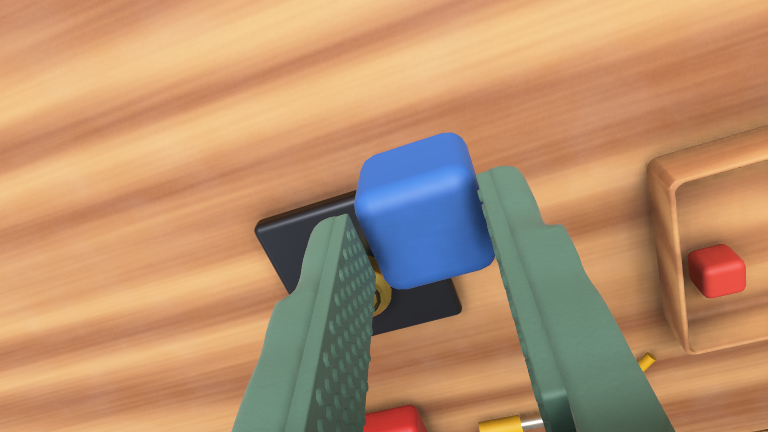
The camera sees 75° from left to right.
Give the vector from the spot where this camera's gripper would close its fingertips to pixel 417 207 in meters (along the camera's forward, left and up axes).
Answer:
(-0.015, 0.002, -0.001)

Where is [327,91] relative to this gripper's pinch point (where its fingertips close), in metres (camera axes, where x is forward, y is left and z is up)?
(0.196, 0.049, 0.081)

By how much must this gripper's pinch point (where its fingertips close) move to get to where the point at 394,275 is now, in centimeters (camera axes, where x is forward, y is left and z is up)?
(-0.3, 0.8, -2.0)

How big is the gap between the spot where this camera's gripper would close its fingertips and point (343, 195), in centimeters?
22.9

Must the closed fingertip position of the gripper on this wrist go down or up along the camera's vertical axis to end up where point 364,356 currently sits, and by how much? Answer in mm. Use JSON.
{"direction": "down", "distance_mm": 34}

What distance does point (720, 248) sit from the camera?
37.6 centimetres

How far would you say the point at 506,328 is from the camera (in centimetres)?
43.9

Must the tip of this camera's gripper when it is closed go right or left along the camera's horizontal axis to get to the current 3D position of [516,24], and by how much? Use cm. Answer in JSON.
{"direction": "right", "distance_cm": 7.2}

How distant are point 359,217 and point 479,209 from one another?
0.032 meters

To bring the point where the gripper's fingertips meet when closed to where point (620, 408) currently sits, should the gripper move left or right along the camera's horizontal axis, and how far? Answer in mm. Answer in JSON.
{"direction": "right", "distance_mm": 17}

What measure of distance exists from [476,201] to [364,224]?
0.099ft

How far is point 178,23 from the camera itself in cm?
32.4

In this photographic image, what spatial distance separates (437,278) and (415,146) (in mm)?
39

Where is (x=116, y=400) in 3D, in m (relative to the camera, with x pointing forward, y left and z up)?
(0.502, 0.266, -0.183)

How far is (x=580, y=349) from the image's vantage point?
0.226ft

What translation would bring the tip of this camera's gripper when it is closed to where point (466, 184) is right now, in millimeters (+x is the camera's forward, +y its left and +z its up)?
(-17, -10, 5)

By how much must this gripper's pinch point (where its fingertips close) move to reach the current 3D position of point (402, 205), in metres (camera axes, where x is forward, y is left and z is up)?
(-0.015, 0.006, 0.000)

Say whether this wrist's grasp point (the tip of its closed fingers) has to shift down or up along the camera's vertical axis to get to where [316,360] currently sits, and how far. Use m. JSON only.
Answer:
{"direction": "down", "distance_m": 0.028}

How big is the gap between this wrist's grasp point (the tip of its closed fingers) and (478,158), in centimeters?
22.7

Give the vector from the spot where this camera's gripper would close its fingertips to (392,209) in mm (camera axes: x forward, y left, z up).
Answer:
(-14, 9, -1)
